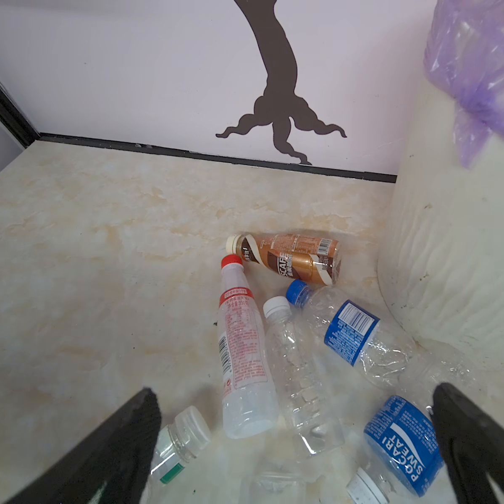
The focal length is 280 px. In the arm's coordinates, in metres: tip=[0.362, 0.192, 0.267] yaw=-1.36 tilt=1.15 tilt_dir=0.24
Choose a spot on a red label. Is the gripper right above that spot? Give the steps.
Red label: at (240, 291)
Spot straight below the gripper: (305, 455)
Gap right in the image ≈ -0.074 m
Gap up in the image ≈ 0.152 m
Image right, in the arm's axes = (cos(yaw), sin(yaw)) = (cos(-1.36), sin(-1.36)) = (0.209, -0.978)
Image up, in the arm's axes = (-sin(yaw), cos(yaw)) = (0.978, 0.209)
Move = gap right * image right + gap up * image up = -0.074 * (0.209, -0.978) + 0.152 * (0.978, 0.209) = (0.133, 0.104) m
New position = tip + move = (0.362, 0.192) + (0.133, 0.104) = (0.495, 0.296) m
Length of the move = sqrt(0.133^2 + 0.104^2) = 0.169 m
Lined up (within 0.02 m)? 0.169 >= 0.02, so no
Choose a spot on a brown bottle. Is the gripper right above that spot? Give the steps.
Brown bottle: at (299, 256)
Spot straight below the gripper: (305, 455)
Gap right in the image ≈ 0.000 m
Gap up in the image ≈ 0.189 m
Image right, in the arm's axes = (cos(yaw), sin(yaw)) = (cos(-1.36), sin(-1.36)) = (0.209, -0.978)
Image up, in the arm's axes = (-sin(yaw), cos(yaw)) = (0.978, 0.209)
Move = gap right * image right + gap up * image up = 0.000 * (0.209, -0.978) + 0.189 * (0.978, 0.209) = (0.185, 0.040) m
New position = tip + move = (0.362, 0.192) + (0.185, 0.040) = (0.547, 0.232) m
Length of the move = sqrt(0.185^2 + 0.040^2) = 0.189 m
Lined up (within 0.02 m)? 0.189 >= 0.02, so no
